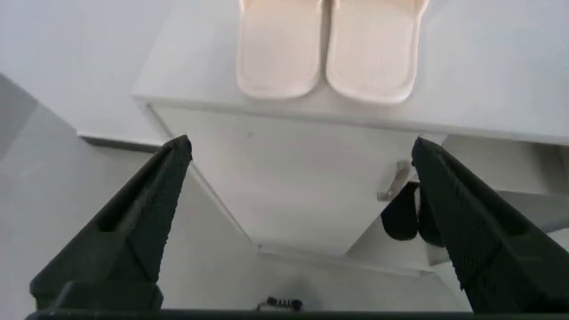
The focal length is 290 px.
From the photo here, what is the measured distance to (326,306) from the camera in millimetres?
855

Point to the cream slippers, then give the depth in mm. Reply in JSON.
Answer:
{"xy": [372, 52], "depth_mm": 288}

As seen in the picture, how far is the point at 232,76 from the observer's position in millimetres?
288

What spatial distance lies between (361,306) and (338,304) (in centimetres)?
6.7

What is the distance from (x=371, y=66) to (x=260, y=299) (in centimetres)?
80.5

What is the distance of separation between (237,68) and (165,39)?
0.105 m

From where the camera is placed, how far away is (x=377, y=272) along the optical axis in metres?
0.879

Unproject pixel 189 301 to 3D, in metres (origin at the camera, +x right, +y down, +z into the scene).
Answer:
(-0.286, 0.445, 0.886)

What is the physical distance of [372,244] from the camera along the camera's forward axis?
85.0 cm

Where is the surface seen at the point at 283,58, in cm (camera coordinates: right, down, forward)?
(0.1, -10.1, 29.2)

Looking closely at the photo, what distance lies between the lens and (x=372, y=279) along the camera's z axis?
873mm

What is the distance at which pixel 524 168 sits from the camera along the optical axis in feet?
1.284

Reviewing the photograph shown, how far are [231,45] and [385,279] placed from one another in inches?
32.57

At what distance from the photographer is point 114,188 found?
42.39 inches

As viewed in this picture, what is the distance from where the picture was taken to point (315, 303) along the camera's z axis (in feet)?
2.842
